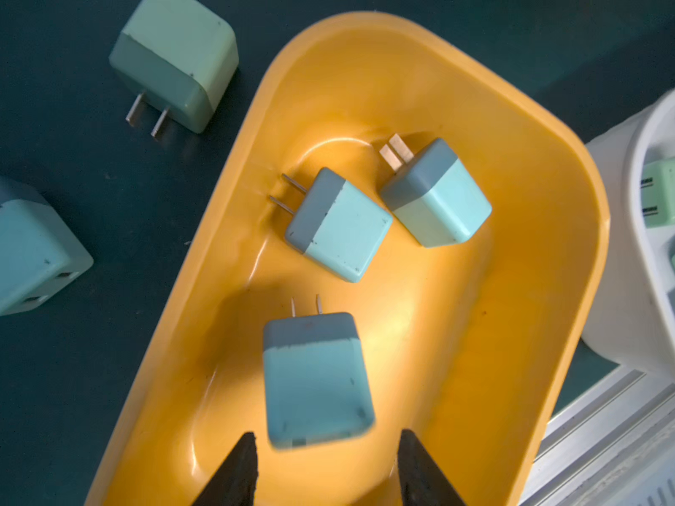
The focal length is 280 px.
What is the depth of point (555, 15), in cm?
18.6
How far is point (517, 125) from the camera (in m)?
0.121
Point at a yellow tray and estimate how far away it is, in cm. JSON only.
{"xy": [542, 219], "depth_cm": 14.5}
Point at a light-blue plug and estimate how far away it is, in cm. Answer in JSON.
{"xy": [314, 376], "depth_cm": 10.3}
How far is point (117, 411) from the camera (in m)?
0.154
